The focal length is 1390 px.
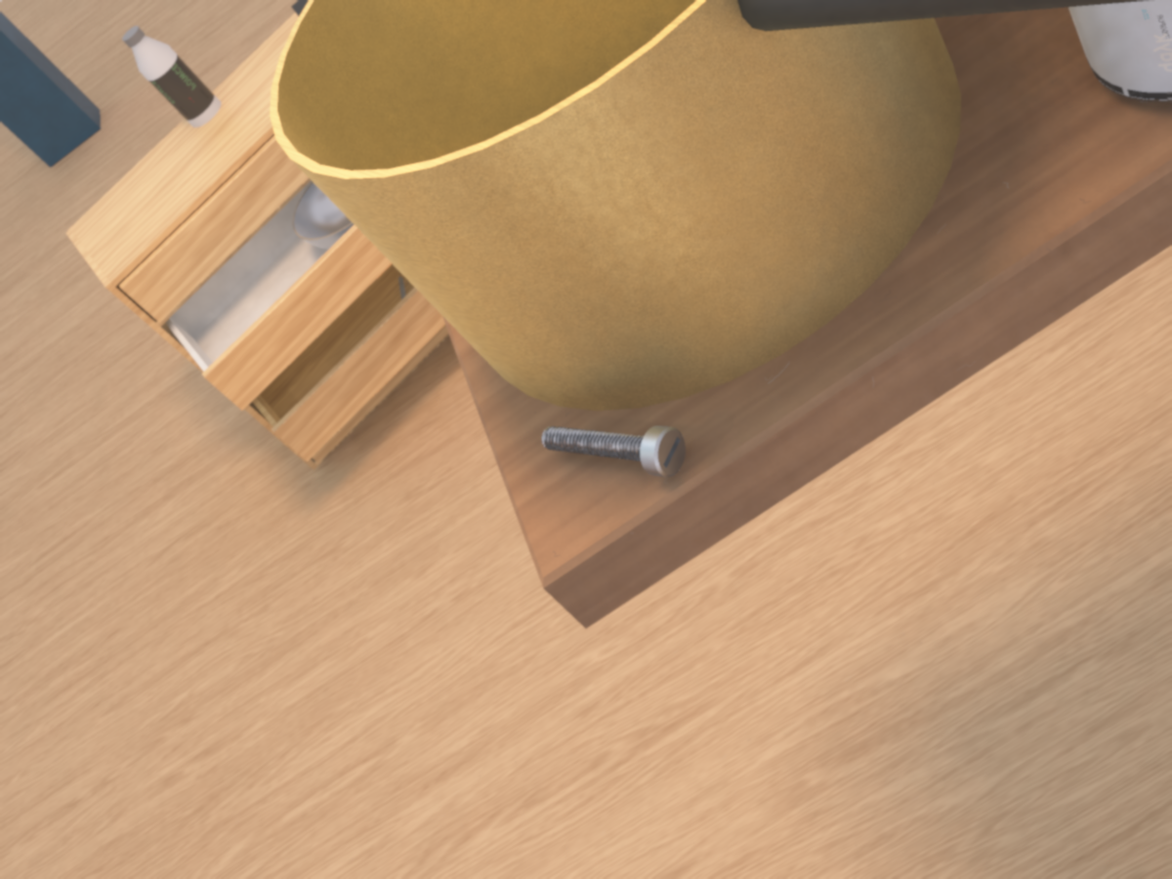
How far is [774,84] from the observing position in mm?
375

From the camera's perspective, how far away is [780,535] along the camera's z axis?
163.3 cm

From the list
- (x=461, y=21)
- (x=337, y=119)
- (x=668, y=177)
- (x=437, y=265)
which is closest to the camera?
(x=668, y=177)

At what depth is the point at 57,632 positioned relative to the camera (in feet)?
7.582

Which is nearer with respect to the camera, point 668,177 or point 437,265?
point 668,177

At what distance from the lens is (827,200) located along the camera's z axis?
403 mm

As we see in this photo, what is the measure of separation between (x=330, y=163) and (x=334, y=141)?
0.016 meters

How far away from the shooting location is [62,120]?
11.568 ft

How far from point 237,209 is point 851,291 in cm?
164.5

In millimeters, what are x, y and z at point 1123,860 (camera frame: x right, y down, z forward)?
(471, 369, 1220)

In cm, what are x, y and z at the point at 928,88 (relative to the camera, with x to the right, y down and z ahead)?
(10.5, -10.7, 42.6)

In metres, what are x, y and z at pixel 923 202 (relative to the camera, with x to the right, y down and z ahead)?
(0.104, -0.073, 0.431)

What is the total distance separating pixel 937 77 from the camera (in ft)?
1.420

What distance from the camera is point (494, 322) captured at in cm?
43.6

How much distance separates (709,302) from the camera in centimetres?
41.1

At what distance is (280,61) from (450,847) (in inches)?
51.06

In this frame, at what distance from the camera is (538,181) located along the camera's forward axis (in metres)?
0.374

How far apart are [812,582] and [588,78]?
1.081 meters

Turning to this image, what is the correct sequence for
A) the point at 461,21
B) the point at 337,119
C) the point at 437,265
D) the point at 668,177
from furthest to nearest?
1. the point at 461,21
2. the point at 337,119
3. the point at 437,265
4. the point at 668,177

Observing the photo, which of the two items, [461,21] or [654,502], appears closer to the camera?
[654,502]

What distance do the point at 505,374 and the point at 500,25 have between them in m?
0.150

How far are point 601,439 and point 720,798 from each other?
3.639 ft

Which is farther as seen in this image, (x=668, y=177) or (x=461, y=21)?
(x=461, y=21)
